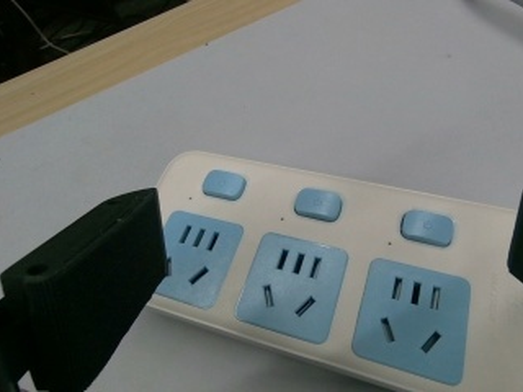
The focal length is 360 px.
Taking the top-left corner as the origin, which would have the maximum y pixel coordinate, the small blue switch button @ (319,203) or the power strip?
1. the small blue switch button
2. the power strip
2
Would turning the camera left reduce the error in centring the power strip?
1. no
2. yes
1
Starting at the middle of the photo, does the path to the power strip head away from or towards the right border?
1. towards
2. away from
1
